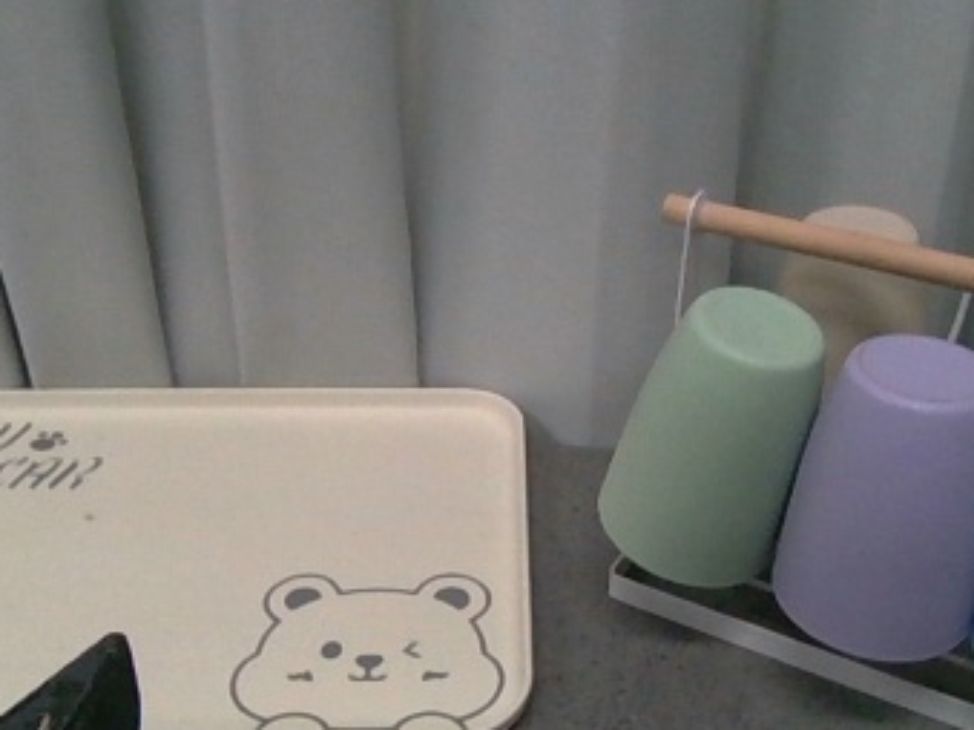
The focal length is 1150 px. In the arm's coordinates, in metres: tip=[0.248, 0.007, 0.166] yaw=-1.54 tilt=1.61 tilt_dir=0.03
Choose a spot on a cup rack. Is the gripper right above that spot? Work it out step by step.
Cup rack: at (946, 268)
Spot straight below the gripper: below the picture
Gap right in the picture ≈ 0.183 m
Gap up in the picture ≈ 0.379 m
Picture right, in the arm's axes = (cos(yaw), sin(yaw)) = (cos(-1.54), sin(-1.54)) = (0.031, -1.000)
Picture up, in the arm's axes = (-sin(yaw), cos(yaw)) = (1.000, 0.031)
Move = gap right · picture right + gap up · picture up = 0.183 · (0.031, -1.000) + 0.379 · (1.000, 0.031) = (0.385, -0.171) m
Goal = tip + move = (0.248, 0.007) + (0.385, -0.171) = (0.633, -0.164) m
Distance to move = √(0.385² + (-0.171)²) = 0.421 m
Lined up (within 0.02 m)? 0.421 ≥ 0.02, so no
